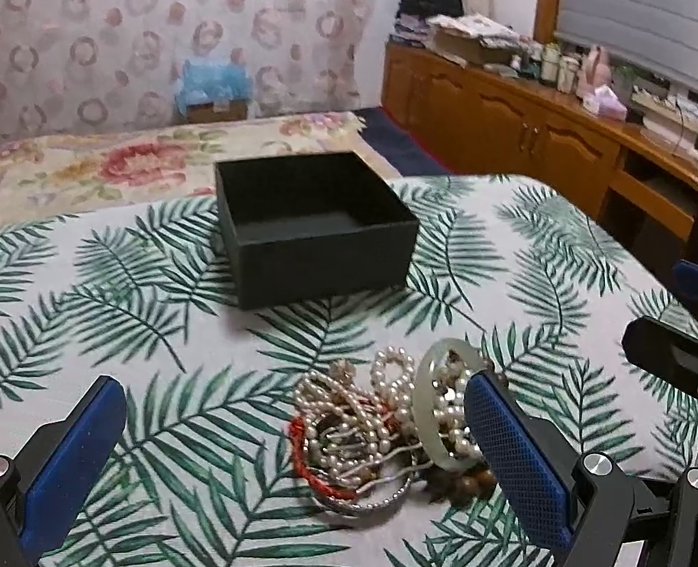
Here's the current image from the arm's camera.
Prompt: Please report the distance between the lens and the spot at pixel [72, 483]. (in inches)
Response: Around 2.7 inches

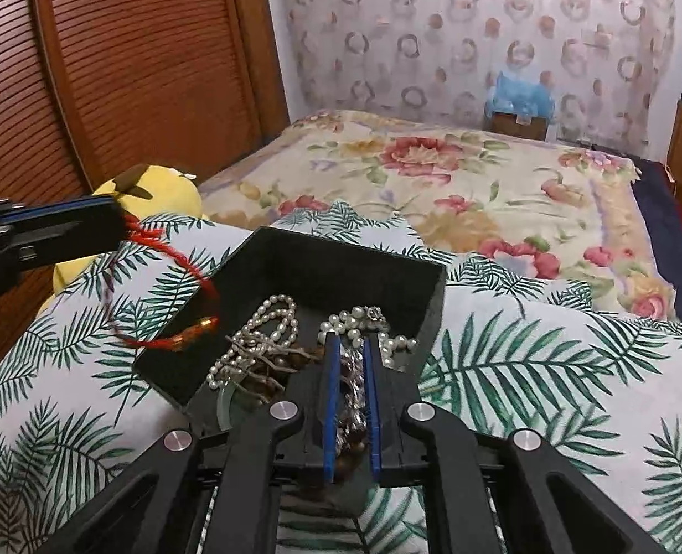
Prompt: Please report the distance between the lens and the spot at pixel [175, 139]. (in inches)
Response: Around 36.5 inches

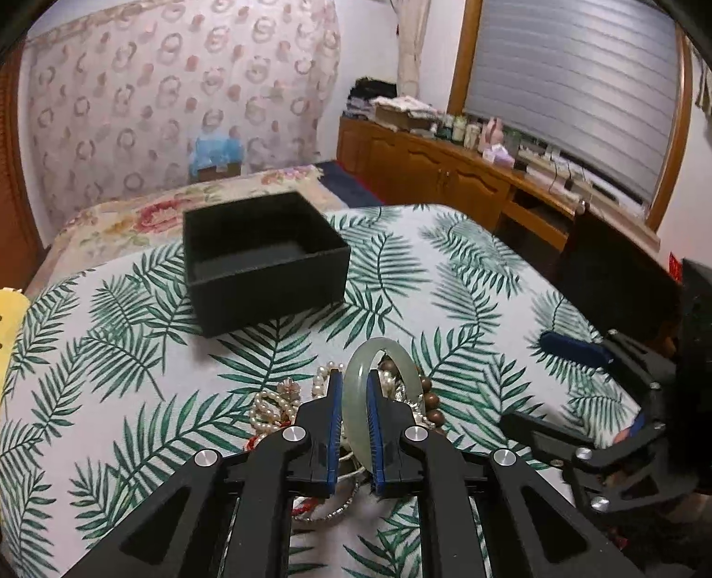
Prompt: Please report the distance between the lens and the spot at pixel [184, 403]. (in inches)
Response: Around 6.3 inches

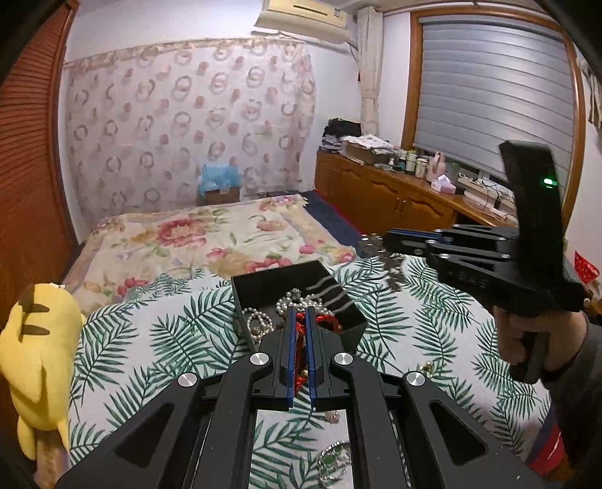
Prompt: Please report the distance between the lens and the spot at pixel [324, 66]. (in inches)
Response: Around 66.7 inches

